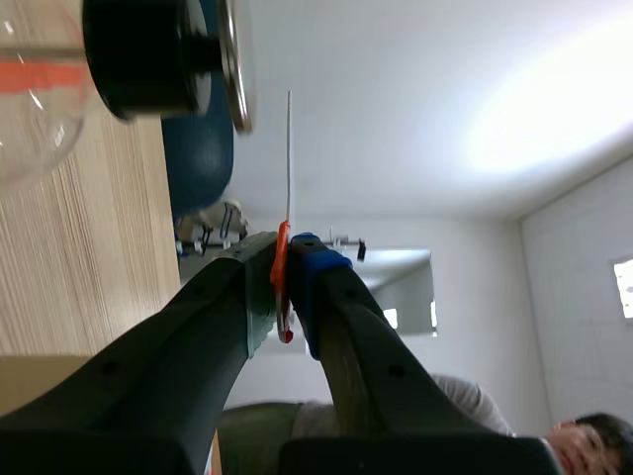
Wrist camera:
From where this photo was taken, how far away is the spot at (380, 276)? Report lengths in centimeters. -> 258.5 cm.
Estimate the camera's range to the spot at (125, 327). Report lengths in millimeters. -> Looks like 366 mm.
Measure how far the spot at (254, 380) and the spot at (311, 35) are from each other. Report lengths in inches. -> About 73.6 in apart.
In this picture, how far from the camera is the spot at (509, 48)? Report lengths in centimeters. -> Close to 115.4 cm.
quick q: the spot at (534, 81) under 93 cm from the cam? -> No.
